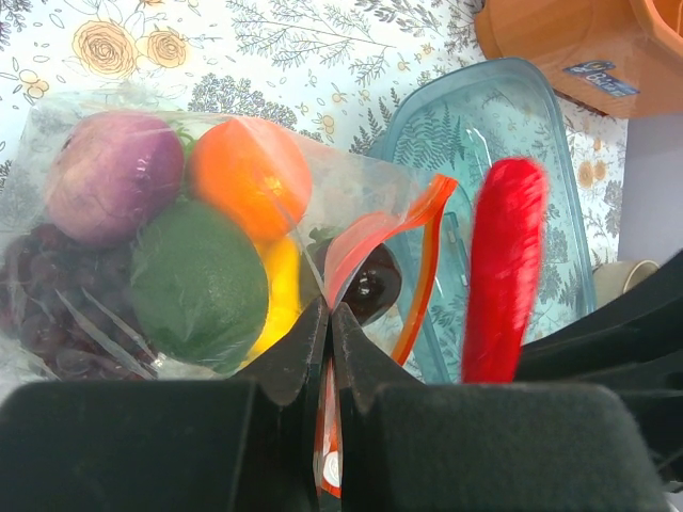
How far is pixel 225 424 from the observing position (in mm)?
31

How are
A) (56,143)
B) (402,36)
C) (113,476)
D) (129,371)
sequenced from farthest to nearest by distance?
(402,36) → (56,143) → (129,371) → (113,476)

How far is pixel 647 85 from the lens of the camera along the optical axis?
1.535 ft

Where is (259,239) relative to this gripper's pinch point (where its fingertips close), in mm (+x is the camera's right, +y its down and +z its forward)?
(-35, -28, 61)

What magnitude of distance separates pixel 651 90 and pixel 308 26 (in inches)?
15.94

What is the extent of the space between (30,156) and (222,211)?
0.490 feet

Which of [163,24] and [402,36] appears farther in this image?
[402,36]

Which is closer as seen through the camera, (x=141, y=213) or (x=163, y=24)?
(x=141, y=213)

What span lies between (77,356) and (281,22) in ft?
0.978

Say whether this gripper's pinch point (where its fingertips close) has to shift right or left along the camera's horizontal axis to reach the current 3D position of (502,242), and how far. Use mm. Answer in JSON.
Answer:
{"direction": "right", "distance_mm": 75}

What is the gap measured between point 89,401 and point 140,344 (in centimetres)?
18.6

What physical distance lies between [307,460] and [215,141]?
0.198 metres

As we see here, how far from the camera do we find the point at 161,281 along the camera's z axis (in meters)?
0.196

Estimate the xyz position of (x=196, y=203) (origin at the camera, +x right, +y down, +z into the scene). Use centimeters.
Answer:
(-6.8, -2.8, 20.8)

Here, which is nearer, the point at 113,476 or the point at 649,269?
the point at 113,476

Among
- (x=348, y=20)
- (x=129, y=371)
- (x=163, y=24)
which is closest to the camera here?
(x=129, y=371)

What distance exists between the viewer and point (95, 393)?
3.2 cm

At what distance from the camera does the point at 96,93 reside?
11.15 inches

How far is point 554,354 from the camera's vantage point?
0.202 metres

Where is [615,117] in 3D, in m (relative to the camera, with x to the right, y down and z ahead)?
(0.435, -0.219, 0.637)

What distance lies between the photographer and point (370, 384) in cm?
7.6

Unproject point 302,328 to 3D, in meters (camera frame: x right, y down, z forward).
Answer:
(-0.008, 0.018, 0.112)

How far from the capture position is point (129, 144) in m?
0.216

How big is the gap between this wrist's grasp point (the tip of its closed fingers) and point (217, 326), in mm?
70

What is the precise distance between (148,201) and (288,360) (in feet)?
0.504

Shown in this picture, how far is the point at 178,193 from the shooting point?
21.1 cm

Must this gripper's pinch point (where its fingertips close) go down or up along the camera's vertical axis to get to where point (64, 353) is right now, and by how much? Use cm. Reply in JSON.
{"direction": "down", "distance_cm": 3.0}
